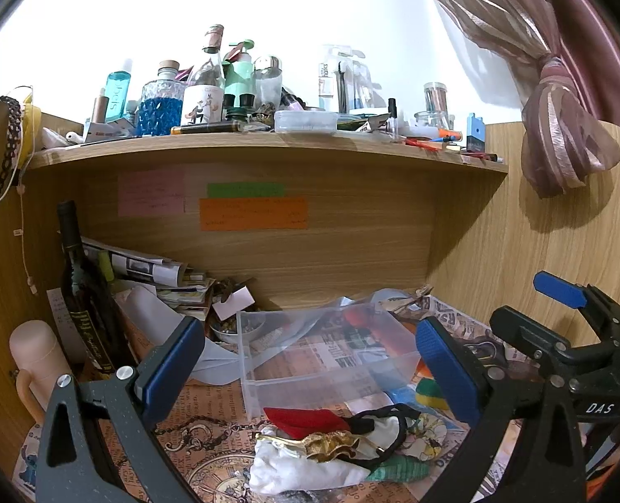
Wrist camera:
which one closer to camera, the gold scrunchie at (331, 445) or the red cloth at (306, 420)? The gold scrunchie
Please report the distance between the lens and the spot at pixel (442, 191). Use cm. A rough figure will do. 53cm
is the spot at pixel (229, 229) nearer to camera compared to the spot at pixel (429, 327) Nope
For this image, determine the depth of the spot at pixel (379, 252). Use cm. A rough figure will do. 56cm
how far apart the spot at pixel (229, 229) and the gold scrunchie at (331, 445)
Use cm. A rough figure will do. 40cm
Of the spot at pixel (242, 52) and the spot at pixel (453, 174), which sits deeper in the scene? The spot at pixel (453, 174)
